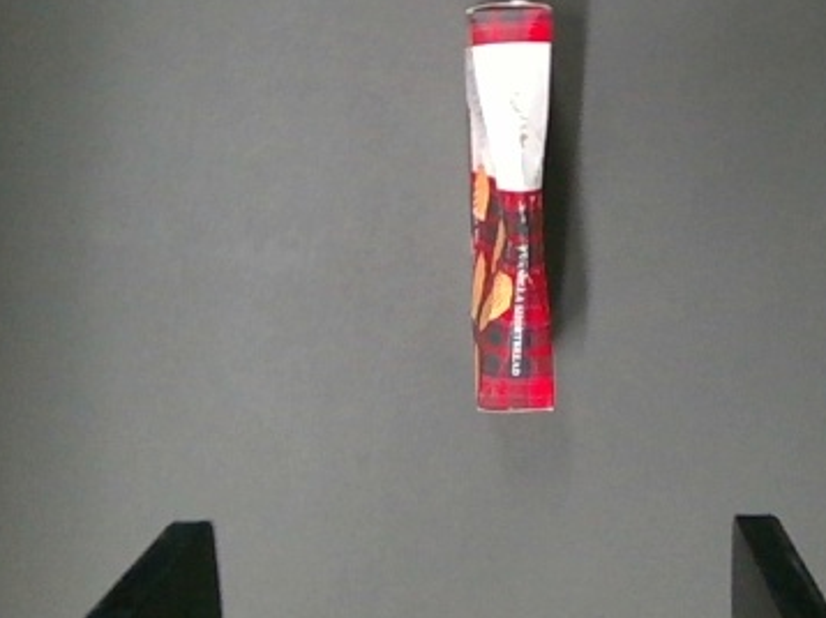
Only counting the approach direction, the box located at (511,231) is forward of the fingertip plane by 289 mm.
